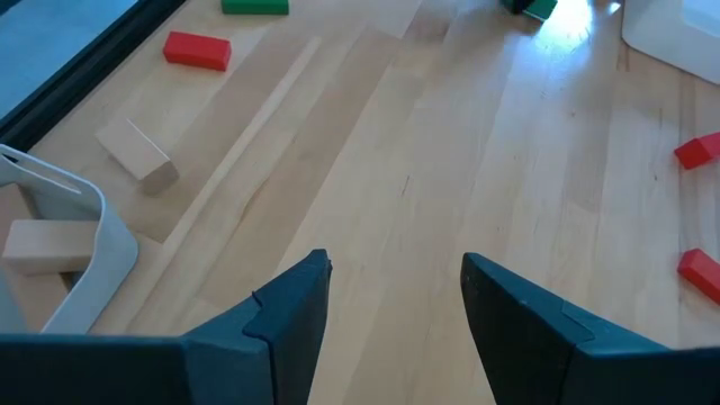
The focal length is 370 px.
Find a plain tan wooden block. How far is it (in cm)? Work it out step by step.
Pixel: (126, 142)
Opposite edges: (110, 123), (167, 186)
Span in pixels = √((167 − 110)² + (186 − 123)²) = 85 px
Actual span ≈ 7.0 cm
Depth = focal length × actual span ÷ span in pixels = 370 × 7.0 ÷ 85 = 30.5 cm
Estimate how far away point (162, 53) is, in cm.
38.2
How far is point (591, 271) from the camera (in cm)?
36.5
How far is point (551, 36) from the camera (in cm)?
51.3
